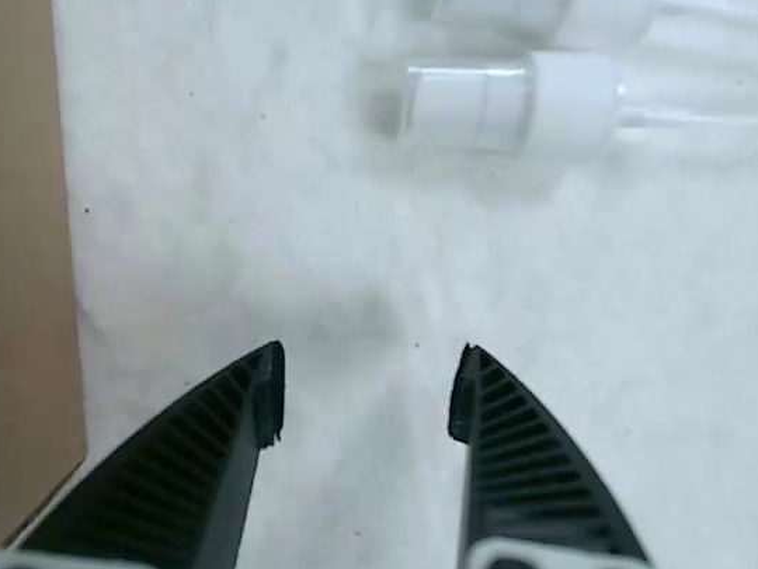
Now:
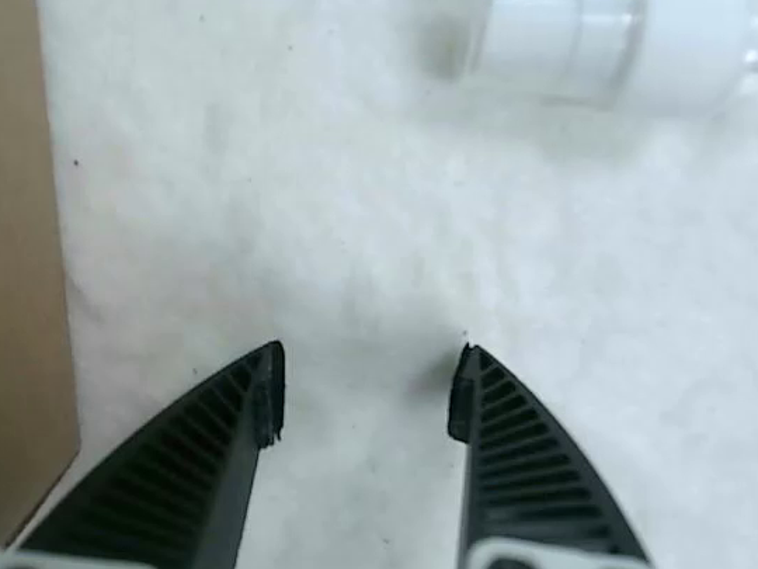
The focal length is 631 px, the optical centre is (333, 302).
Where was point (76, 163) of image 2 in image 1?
[87, 210]
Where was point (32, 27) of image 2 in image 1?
[55, 101]
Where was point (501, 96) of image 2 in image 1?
[436, 149]
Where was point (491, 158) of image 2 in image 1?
[431, 199]
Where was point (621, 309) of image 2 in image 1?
[546, 321]
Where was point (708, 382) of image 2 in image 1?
[625, 382]
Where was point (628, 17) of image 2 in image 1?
[523, 87]
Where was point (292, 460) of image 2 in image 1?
[275, 462]
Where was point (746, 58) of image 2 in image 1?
[617, 116]
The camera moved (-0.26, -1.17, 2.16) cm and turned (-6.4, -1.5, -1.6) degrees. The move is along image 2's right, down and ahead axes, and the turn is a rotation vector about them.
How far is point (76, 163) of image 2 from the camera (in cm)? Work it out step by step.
In image 1: (87, 210)
Lens distortion: small
Without the rotation = (87, 210) rotated by (6.4, 1.5, 1.6) degrees = (104, 131)
Parallax in y = 131 - 163 = -32 px
Pixels from centre = 131 - 302 = -171 px
Depth = (focal length * move down - pixels from centre * move ahead) / parallax = (631 * (-1.17) - (-171) * 2.16) / (-32) = (-738.27 - (-369.36)) / (-32) = -368.91 / (-32) = 11.5 cm
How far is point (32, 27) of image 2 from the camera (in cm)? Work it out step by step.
In image 1: (55, 101)
Lens distortion: small
Without the rotation = (55, 101) rotated by (6.4, 1.5, 1.6) degrees = (70, 15)
Parallax in x = 70 - 32 = 38 px
Pixels from centre = 70 - 333 = -263 px
Depth = (focal length * move right - pixels from centre * move ahead) / parallax = (631 * (-0.26) - (-263) * 2.16) / 38 = (-164.06 - (-568.08)) / 38 = 404.02 / 38 = 10.6 cm
